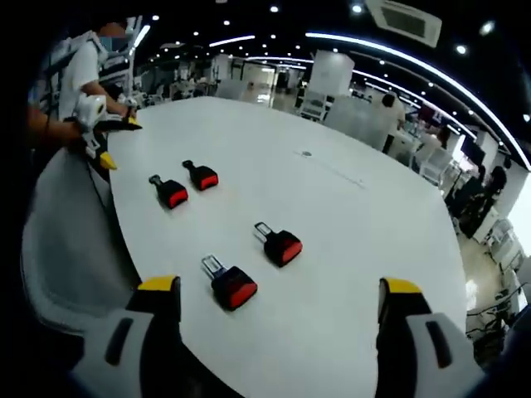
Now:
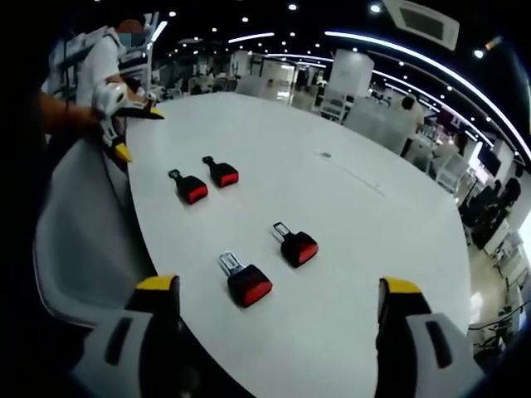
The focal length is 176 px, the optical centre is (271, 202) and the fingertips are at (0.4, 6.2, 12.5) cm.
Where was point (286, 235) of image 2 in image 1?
[268, 235]
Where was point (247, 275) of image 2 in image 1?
[231, 277]
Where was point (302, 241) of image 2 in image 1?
[285, 240]
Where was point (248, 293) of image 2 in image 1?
[233, 295]
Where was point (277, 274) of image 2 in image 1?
[262, 275]
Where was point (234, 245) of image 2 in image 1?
[216, 248]
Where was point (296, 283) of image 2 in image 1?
[282, 282]
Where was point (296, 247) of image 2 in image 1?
[279, 246]
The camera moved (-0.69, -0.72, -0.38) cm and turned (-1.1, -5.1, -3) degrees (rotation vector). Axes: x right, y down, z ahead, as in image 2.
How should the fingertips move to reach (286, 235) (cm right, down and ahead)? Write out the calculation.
Same point in image 1: (268, 235)
Lens distortion: small
Without the rotation = (268, 235) rotated by (1.1, 5.1, 3) degrees = (282, 232)
Disparity in x = 282 - 286 = -4 px, too small to triangulate
Depth by eye ≈ 29.9 cm
Right of the camera ≈ 2.7 cm
Down from the camera ≈ 5.7 cm
From the fingertips = (right, down, depth) - fingertips = (2.7, 5.7, 29.9) - (0.4, 6.2, 12.5) = (2.3, -0.5, 17.4) cm
Is that point where the fingertips would close? no
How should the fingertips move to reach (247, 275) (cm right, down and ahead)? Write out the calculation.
Same point in image 1: (231, 277)
Lens distortion: small
Without the rotation = (231, 277) rotated by (1.1, 5.1, 3) degrees = (244, 270)
Disparity in y = 270 - 275 = -5 px, too small to triangulate
Depth by eye ≈ 22.2 cm
Right of the camera ≈ -3.2 cm
Down from the camera ≈ 9.8 cm
From the fingertips = (right, down, depth) - fingertips = (-3.2, 9.8, 22.2) - (0.4, 6.2, 12.5) = (-3.6, 3.6, 9.7) cm
Is that point where the fingertips would close? no
